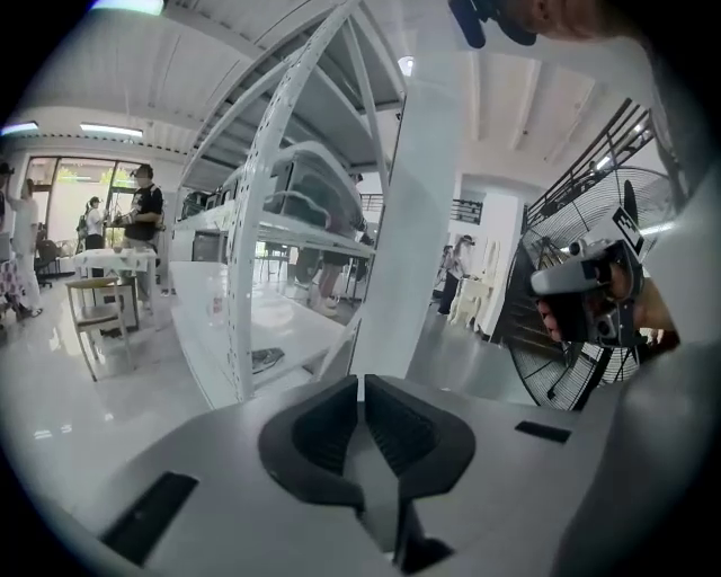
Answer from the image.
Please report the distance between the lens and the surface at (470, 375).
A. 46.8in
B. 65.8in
A. 46.8in
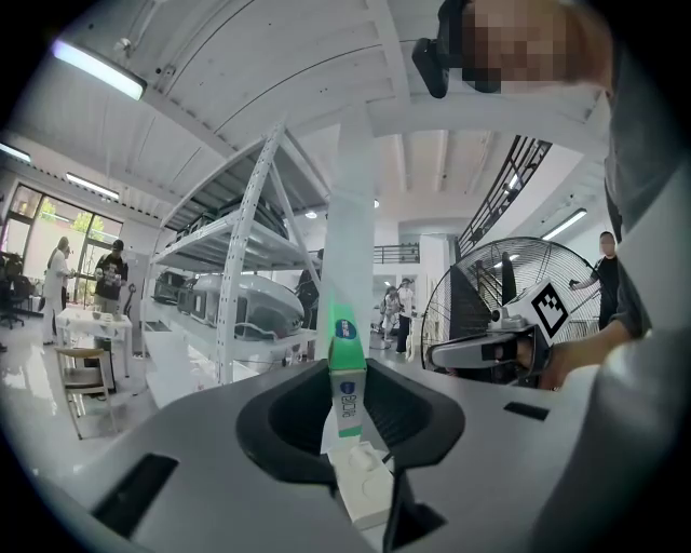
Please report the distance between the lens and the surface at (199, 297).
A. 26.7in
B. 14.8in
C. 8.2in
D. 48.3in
A. 26.7in
